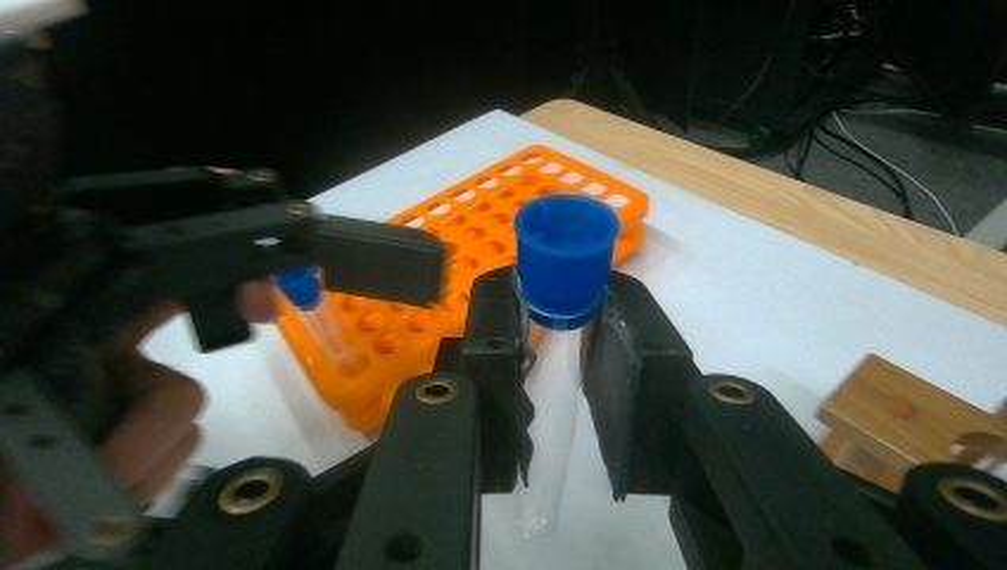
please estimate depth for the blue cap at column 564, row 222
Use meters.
0.070 meters
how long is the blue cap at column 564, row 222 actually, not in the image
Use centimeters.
1.9 centimeters
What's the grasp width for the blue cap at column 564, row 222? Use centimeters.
1.2 centimeters
